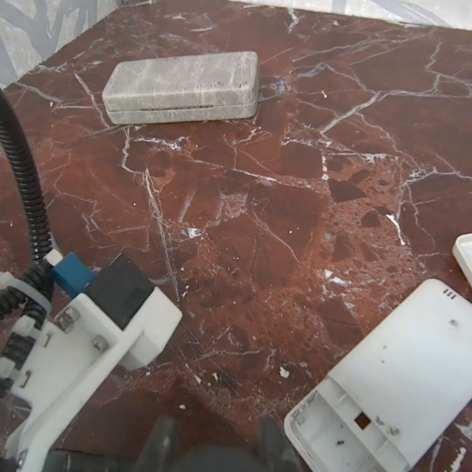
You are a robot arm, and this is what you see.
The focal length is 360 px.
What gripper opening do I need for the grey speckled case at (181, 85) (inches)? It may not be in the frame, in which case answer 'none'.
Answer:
2.8 in
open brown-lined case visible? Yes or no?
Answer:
No
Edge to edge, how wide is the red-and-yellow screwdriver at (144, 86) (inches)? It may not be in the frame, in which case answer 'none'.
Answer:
none
